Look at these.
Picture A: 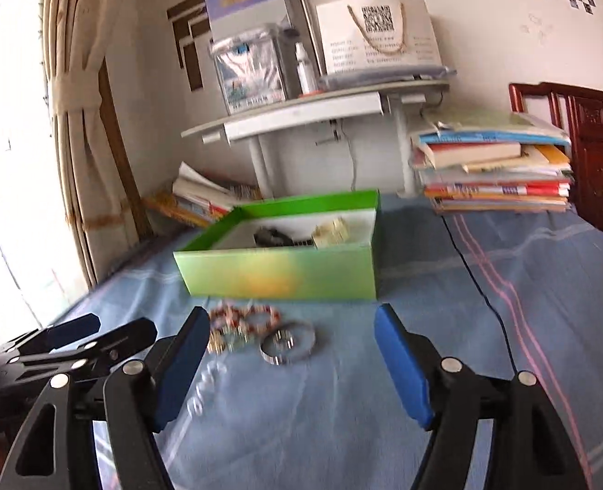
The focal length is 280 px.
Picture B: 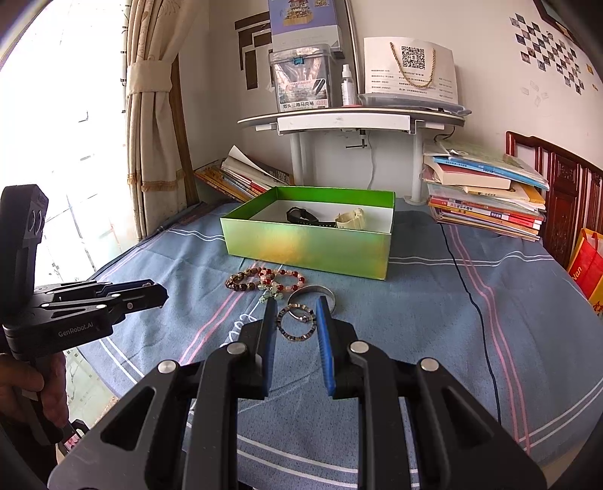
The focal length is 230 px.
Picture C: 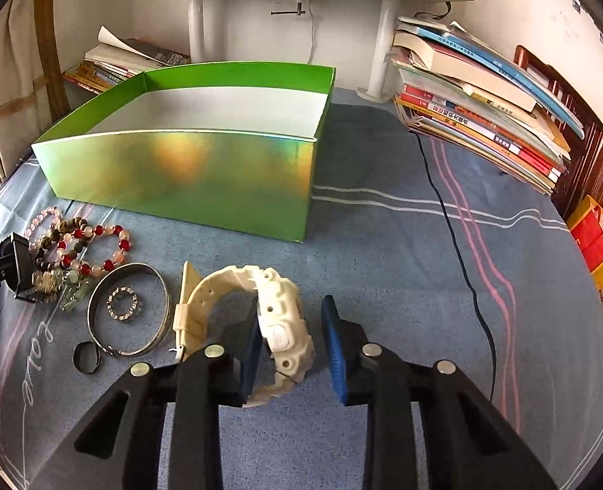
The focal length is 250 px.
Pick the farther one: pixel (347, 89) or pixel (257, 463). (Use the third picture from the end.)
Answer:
pixel (347, 89)
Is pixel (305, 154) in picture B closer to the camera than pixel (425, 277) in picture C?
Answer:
nope
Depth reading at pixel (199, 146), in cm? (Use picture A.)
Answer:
73.1
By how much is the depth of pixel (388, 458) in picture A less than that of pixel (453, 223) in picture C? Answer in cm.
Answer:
3.8
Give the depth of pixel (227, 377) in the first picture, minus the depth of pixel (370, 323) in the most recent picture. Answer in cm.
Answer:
12.5
